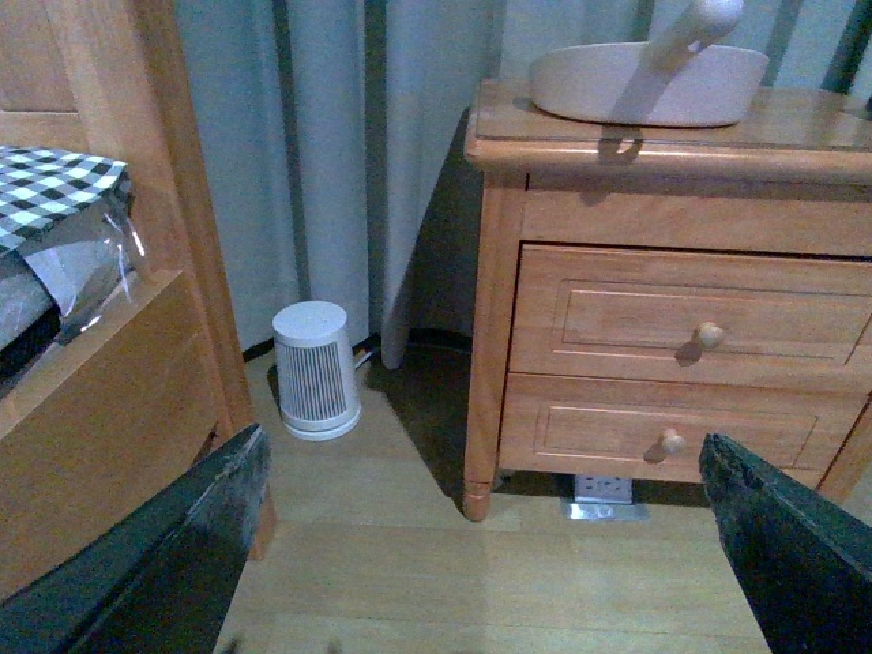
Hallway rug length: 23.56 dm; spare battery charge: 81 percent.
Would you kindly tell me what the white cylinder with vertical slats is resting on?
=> The floor.
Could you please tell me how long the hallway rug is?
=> 23.56 dm
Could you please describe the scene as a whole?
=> The photo shows the corner of a room with a wooden floor, pale bluish curtains and wooden furniture. A white slatted cylinder stands between a wooden frame on the left and a cabinet with drawers on the right, which has a large pale round object on top. Two dark gripper fingers reach in from the lower corners.
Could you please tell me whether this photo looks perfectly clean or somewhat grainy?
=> It looks somewhat grainy, with visible noise across the image.
Needed: the hand-frame displacement taking the fingertips to the point at pixel [649, 79]. I need it in inches.
=> 6.6 inches right / 1.1 inches up / 16.1 inches forward
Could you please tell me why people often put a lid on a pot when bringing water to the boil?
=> A lid traps heat and steam, so the water boils sooner and uses less energy.
